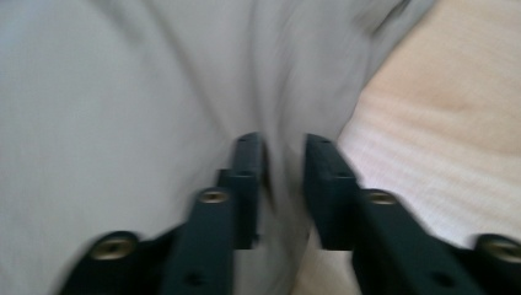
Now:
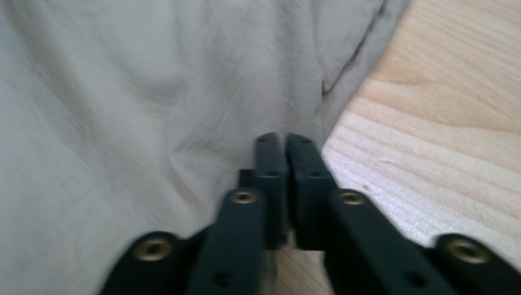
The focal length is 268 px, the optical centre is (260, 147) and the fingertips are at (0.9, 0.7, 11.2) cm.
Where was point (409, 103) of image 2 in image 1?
[455, 128]
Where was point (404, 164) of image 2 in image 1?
[452, 191]
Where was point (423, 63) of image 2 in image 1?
[467, 87]
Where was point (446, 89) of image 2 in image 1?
[494, 114]
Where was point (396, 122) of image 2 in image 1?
[441, 147]
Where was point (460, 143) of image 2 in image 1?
[512, 171]
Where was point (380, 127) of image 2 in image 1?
[424, 152]
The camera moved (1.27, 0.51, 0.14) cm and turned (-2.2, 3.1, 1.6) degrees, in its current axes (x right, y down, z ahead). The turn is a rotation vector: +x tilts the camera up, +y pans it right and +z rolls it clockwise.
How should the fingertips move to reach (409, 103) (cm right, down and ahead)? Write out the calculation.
Same point in image 1: (455, 128)
Lens distortion: small
With the camera's turn undone = (455, 128) rotated by (2.2, -3.1, -1.6) degrees = (434, 113)
Disparity in x = 434 − 409 = 25 px
Pixels from centre = 434 − 260 = 174 px
Depth = (focal length × move right − pixels from centre × move ahead) / disparity = (268 × 1.27 − 174 × 0.14) / 25 = (340.36 − 24.36) / 25 = 316 / 25 = 12.6 cm
Right of the camera = (x − centre x) × depth / focal length = (409 − 260) × 12.6 / 268 = 7.0 cm
Down from the camera = (y − centre y) × depth / focal length = (103 − 147) × 12.6 / 268 = -2.1 cm
From the fingertips = (right, down, depth) − fingertips = (7.0, -2.1, 12.6) − (0.9, 0.7, 11.2) = (6.1, -2.8, 1.4) cm
Between the fingers? no
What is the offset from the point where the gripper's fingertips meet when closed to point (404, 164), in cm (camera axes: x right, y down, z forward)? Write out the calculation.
Same point in image 1: (452, 191)
Lens distortion: small
With the camera's turn undone = (452, 191) rotated by (2.2, -3.1, -1.6) degrees = (431, 174)
Disparity in x = 431 − 404 = 27 px
Pixels from centre = 431 − 260 = 171 px
Depth = (focal length × move right − pixels from centre × move ahead) / disparity = (268 × 1.27 − 171 × 0.14) / 27 = (340.36 − 23.94) / 27 = 316.42 / 27 = 11.7 cm
Right of the camera = (x − centre x) × depth / focal length = (404 − 260) × 11.7 / 268 = 6.3 cm
Down from the camera = (y − centre y) × depth / focal length = (164 − 147) × 11.7 / 268 = 0.7 cm
From the fingertips = (right, down, depth) − fingertips = (6.3, 0.7, 11.7) − (0.9, 0.7, 11.2) = (5.4, 0.0, 0.5) cm
Between the fingers? no
